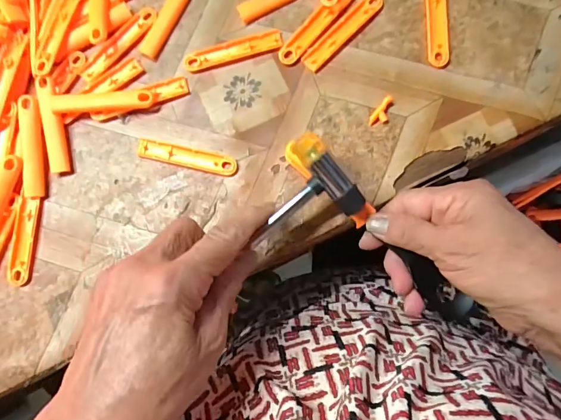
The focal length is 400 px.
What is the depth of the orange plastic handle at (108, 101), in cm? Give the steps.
Edge pixels: (50, 106), (153, 98)
Real span ≈ 7.8 cm
Apparent span = √((153 − 50)² + (106 − 98)²) = 103 px
Depth = focal length × real span / apparent span = 400 × 7.8 / 103 = 30.3 cm
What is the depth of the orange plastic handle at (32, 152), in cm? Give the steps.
Edge pixels: (28, 94), (35, 198)
Real span ≈ 7.8 cm
Apparent span = √((35 − 28)² + (198 − 94)²) = 104 px
Depth = focal length × real span / apparent span = 400 × 7.8 / 104 = 30.0 cm
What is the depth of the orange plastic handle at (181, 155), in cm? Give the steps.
Edge pixels: (138, 146), (238, 169)
Real span ≈ 7.5 cm
Apparent span = √((238 − 138)² + (169 − 146)²) = 103 px
Depth = focal length × real span / apparent span = 400 × 7.5 / 103 = 29.1 cm
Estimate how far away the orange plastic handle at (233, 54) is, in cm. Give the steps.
Edge pixels: (184, 65), (281, 37)
Real span ≈ 7.8 cm
Apparent span = √((281 − 184)² + (65 − 37)²) = 101 px
Depth = focal length × real span / apparent span = 400 × 7.8 / 101 = 30.9 cm
